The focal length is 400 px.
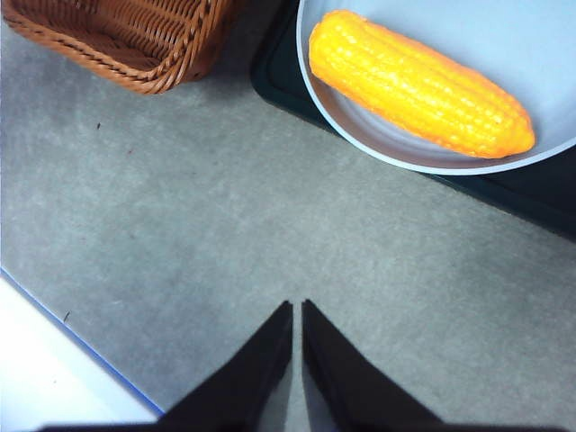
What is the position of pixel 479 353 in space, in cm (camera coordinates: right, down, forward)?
(10.2, 7.7, 22.6)

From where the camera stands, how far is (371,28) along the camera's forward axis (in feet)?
0.74

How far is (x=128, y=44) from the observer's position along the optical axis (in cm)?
32.9

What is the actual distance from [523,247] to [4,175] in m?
0.42

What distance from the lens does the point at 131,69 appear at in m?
0.25

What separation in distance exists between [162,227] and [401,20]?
0.22m

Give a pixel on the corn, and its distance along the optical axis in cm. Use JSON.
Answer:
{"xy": [422, 83], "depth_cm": 21.2}

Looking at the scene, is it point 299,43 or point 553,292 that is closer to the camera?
point 553,292

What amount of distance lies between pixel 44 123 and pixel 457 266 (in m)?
0.36

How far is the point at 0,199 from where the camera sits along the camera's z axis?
0.36 metres

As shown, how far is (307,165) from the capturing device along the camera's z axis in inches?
10.76

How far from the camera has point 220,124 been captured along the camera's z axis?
0.30 metres

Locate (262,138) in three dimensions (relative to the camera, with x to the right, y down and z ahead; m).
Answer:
(-0.023, -0.054, 0.287)

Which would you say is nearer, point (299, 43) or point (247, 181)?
point (299, 43)

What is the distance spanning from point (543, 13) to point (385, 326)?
204 millimetres

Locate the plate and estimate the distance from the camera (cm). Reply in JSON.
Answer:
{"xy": [360, 135], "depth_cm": 24.3}

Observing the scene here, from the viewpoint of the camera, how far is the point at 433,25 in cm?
25.6

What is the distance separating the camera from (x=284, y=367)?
0.317ft

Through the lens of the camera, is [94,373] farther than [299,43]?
Yes
